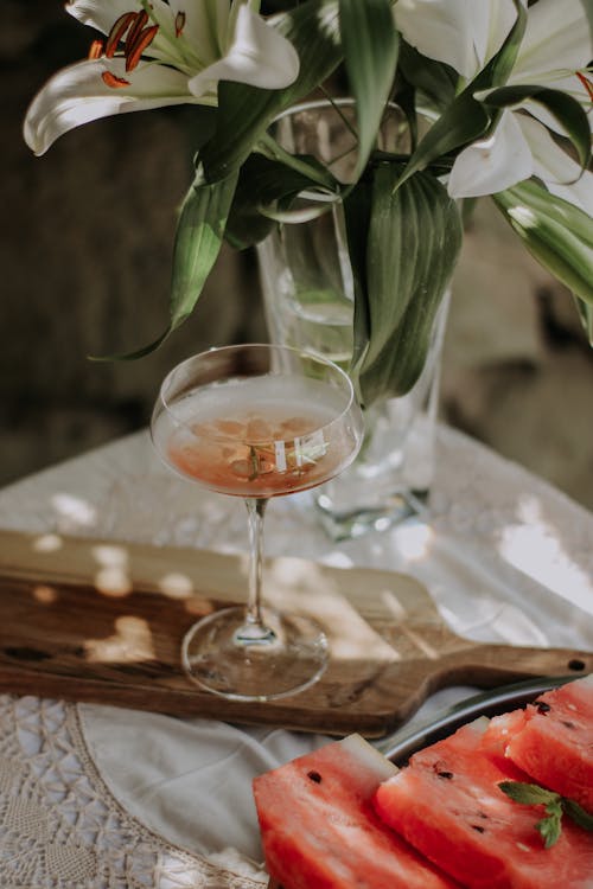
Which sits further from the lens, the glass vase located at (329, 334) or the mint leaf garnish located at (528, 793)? Probably the glass vase.
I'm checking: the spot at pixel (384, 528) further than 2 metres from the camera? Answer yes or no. No.
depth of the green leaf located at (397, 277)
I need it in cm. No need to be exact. Roughly 77 centimetres from the viewpoint.
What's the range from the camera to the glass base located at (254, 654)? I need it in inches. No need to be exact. About 35 inches.
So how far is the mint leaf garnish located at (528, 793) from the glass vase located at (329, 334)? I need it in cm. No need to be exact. roughly 28 centimetres
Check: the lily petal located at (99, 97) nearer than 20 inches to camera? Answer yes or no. No.
